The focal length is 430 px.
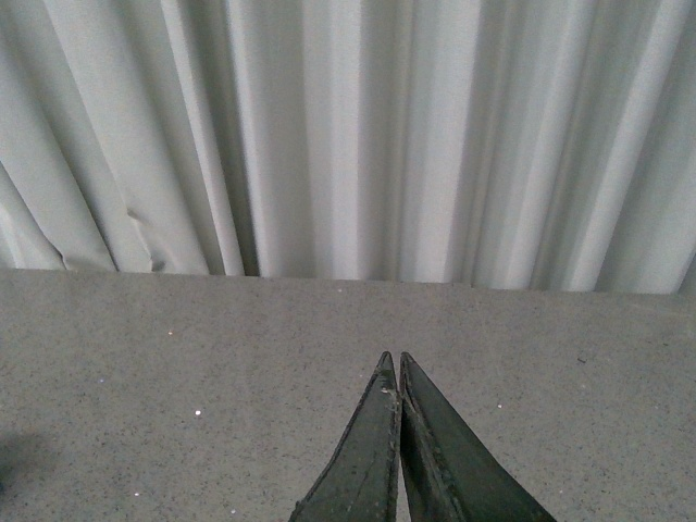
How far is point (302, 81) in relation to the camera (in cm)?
57.4

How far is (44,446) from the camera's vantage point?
41.4 centimetres

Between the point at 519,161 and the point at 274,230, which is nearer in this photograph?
the point at 519,161

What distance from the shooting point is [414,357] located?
518 millimetres

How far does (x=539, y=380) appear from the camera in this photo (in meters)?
0.482

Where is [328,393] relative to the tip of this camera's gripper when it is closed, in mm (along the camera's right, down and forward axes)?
(-29, 115, 369)

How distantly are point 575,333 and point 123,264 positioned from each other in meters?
0.684

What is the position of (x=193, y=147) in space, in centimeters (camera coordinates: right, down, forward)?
(-22.0, -16.8, 61.0)

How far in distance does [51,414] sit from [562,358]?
0.572 m

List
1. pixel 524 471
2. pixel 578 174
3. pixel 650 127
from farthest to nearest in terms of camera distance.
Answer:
pixel 578 174, pixel 650 127, pixel 524 471

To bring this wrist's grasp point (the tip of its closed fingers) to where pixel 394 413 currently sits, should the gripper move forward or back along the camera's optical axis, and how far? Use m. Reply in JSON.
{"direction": "back", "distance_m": 0.023}

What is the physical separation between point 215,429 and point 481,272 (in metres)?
0.461

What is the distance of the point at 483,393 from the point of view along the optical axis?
467 mm

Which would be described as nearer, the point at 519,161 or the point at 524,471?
the point at 524,471

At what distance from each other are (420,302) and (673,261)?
368 millimetres

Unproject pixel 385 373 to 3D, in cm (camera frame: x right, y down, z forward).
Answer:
(0.8, 2.2, 9.0)

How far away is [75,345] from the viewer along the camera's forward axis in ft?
1.780

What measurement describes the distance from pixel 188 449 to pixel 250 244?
36.4 cm

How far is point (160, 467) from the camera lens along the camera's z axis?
0.394m

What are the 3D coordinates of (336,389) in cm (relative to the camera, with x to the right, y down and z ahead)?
(-1.3, 13.5, 47.4)

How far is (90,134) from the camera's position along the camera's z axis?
0.594 meters

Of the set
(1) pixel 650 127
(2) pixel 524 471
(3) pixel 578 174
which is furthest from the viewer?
(3) pixel 578 174

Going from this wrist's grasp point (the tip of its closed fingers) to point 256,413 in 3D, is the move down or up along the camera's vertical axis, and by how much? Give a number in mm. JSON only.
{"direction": "down", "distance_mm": 130}

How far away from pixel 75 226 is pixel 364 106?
0.470m

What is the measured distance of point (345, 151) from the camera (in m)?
0.592

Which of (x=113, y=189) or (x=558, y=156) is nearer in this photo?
(x=558, y=156)

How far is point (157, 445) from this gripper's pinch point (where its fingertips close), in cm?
39.7
